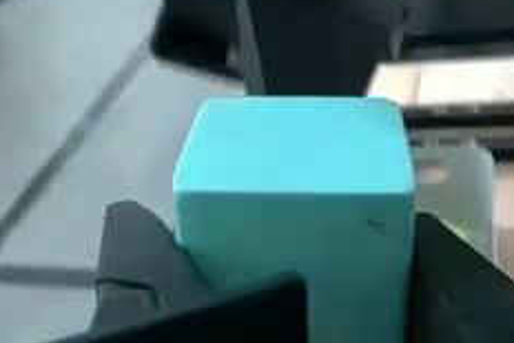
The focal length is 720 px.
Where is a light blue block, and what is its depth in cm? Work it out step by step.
Location: (293, 180)
Edge pixels: (180, 241), (410, 241)
Apparent size = 410 - 180 = 230 px
Real size ~ 2.9 cm
Distance from the camera = focal length * real size / apparent size = 720 * 2.9 / 230 = 9.1 cm
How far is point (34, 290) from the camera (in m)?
1.992
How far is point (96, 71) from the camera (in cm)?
301.0
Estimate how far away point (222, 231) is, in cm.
8.9
